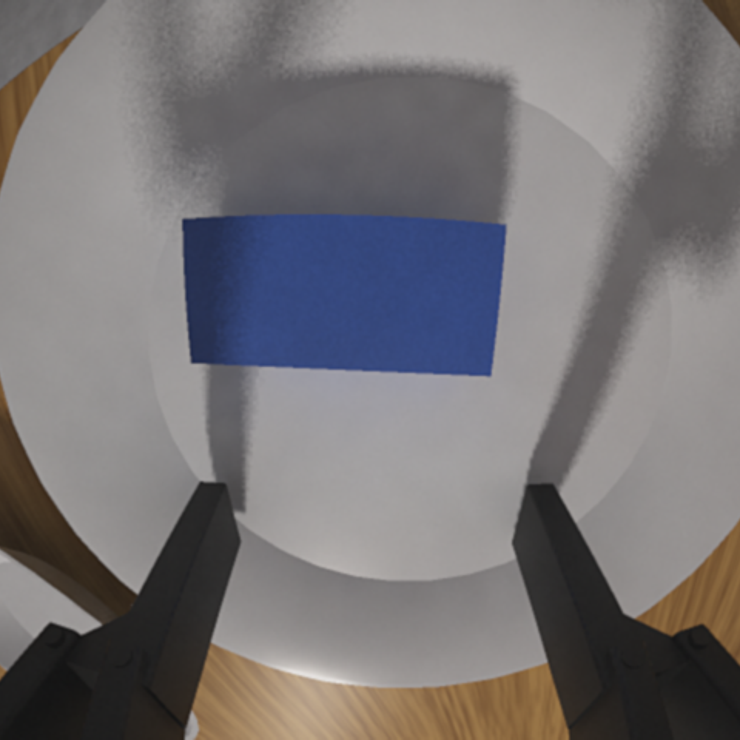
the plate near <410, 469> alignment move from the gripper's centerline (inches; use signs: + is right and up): +0.3, +0.5
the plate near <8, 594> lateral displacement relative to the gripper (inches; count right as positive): -7.1
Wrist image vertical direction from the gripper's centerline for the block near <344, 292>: up
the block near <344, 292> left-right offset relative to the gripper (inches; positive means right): -0.2
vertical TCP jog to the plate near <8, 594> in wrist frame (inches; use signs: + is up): -3.1
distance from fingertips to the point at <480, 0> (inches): 4.6
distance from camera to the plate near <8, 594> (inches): 5.4
